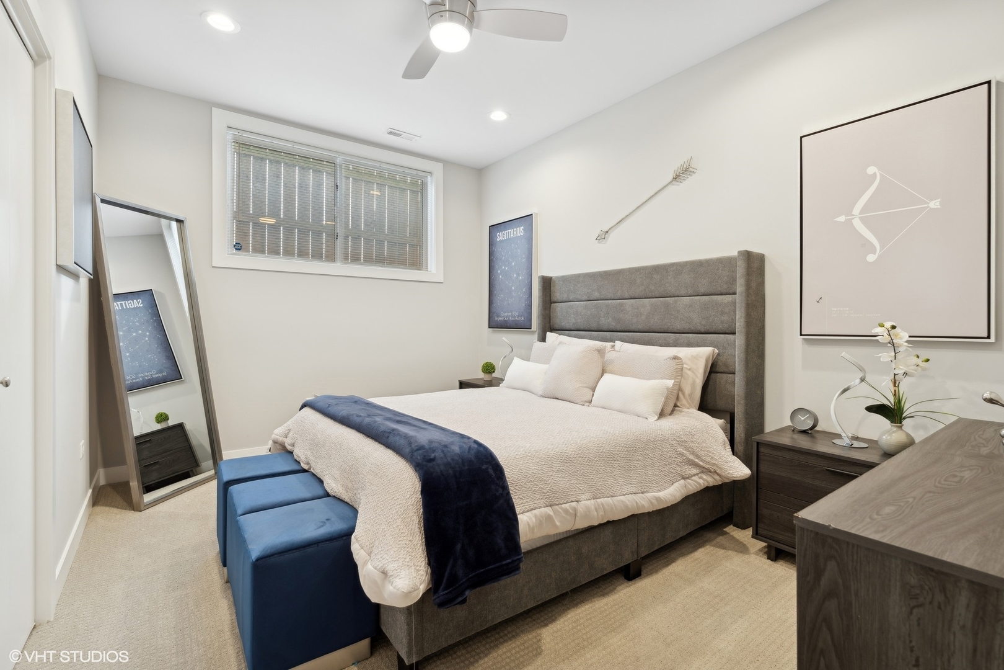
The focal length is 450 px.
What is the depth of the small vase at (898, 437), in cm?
184.6
